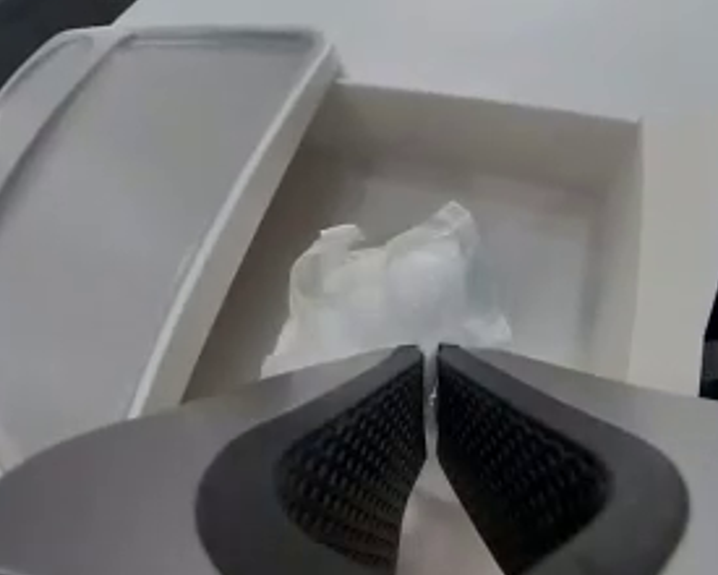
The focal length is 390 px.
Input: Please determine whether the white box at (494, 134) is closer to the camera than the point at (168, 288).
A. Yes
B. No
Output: B
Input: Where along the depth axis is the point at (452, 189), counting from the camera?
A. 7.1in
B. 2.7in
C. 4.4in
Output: A
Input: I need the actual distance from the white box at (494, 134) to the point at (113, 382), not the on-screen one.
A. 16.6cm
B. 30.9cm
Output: A
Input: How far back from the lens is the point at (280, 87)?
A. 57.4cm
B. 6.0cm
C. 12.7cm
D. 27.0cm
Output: C
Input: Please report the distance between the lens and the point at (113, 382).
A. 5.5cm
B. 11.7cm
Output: B
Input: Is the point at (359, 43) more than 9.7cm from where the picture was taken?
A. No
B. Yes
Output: B
